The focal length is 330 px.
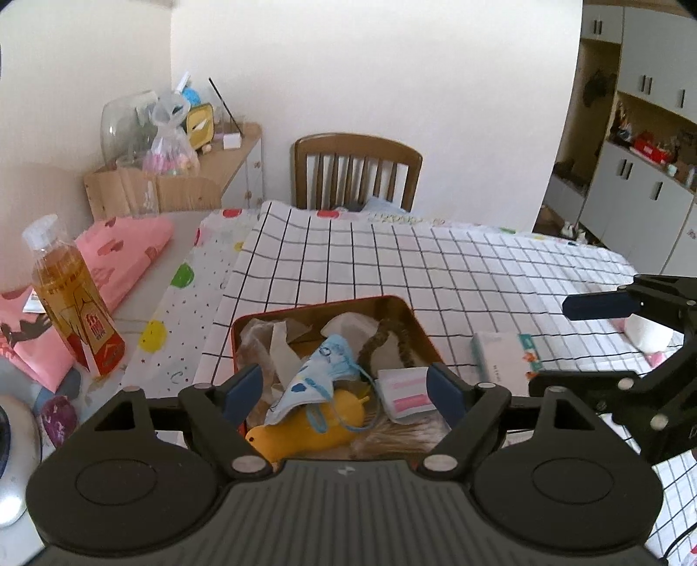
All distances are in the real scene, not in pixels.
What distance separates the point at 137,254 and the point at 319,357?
0.373 m

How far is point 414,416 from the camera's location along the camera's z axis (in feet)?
0.773

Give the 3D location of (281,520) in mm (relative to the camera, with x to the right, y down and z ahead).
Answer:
(-10, 36, 42)

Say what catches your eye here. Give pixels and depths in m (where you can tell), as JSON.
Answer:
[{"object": "yellow plush toy", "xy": [290, 436], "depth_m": 0.215}, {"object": "brown hair tie", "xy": [393, 341]}, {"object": "wooden chair", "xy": [357, 175], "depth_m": 1.174}, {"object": "table", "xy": [458, 269], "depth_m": 0.510}, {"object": "pink tissue pack", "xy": [404, 394], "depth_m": 0.246}, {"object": "blue printed face mask", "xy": [319, 376], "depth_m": 0.239}]

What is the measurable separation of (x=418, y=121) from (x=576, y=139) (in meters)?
2.402

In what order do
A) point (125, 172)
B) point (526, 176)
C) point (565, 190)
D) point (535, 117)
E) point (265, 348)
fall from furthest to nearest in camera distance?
point (565, 190) > point (526, 176) > point (535, 117) > point (125, 172) > point (265, 348)

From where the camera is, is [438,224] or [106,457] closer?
[106,457]

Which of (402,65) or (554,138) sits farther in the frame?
(554,138)

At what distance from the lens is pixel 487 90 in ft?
3.309

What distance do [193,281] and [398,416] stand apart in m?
0.347

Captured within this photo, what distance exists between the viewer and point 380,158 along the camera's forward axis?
107.4 cm

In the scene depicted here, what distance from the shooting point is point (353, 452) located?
23.4 centimetres

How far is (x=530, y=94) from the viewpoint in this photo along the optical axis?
1.006m

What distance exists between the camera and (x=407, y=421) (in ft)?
0.769

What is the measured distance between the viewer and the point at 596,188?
2009 mm

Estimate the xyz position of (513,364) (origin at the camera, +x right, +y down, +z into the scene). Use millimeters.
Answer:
(193, 85, 335)

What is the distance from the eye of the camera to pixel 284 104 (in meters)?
1.023

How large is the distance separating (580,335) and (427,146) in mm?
985
